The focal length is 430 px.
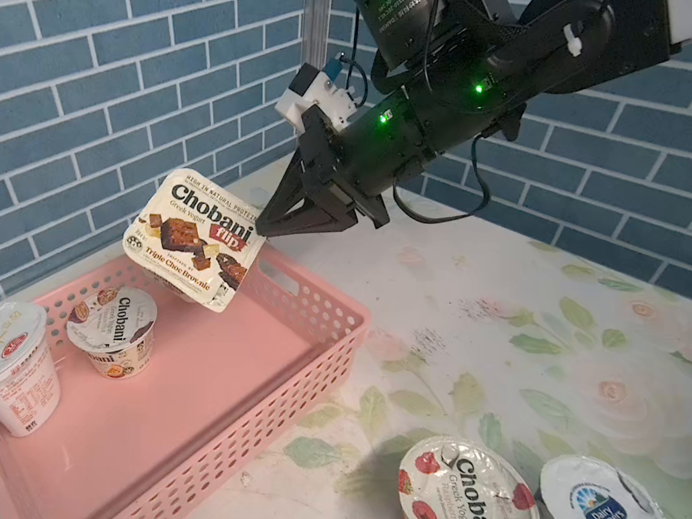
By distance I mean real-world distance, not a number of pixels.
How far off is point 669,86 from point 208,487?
659mm

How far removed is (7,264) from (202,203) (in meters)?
0.351

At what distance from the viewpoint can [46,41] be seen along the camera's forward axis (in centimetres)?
45.6

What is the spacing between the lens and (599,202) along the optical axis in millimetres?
713

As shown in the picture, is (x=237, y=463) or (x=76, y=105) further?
(x=76, y=105)

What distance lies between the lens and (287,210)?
1.263ft

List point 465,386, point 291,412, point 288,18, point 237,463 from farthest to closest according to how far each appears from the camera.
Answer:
point 288,18 > point 465,386 > point 291,412 > point 237,463

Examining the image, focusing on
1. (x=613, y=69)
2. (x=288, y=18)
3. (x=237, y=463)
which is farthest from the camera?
(x=288, y=18)

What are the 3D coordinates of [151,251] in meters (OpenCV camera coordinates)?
(-0.166, -0.006, 0.343)

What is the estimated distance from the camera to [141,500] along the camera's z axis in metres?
0.263

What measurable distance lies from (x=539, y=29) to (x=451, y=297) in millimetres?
350

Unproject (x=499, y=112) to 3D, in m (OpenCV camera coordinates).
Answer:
(0.093, -0.088, 0.329)

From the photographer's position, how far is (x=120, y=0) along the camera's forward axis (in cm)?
51.5

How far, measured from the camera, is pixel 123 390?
40.3 centimetres

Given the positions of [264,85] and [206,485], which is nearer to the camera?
[206,485]

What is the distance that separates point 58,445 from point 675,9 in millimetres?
513

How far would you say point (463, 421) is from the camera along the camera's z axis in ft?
1.481

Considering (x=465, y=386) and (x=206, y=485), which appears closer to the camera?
(x=206, y=485)

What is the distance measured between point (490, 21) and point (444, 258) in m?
0.386

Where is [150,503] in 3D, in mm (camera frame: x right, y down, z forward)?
(-138, 163, 273)

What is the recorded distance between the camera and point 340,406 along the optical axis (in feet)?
1.440

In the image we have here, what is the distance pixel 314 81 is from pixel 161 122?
0.350 m

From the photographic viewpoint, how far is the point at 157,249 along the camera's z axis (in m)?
0.346
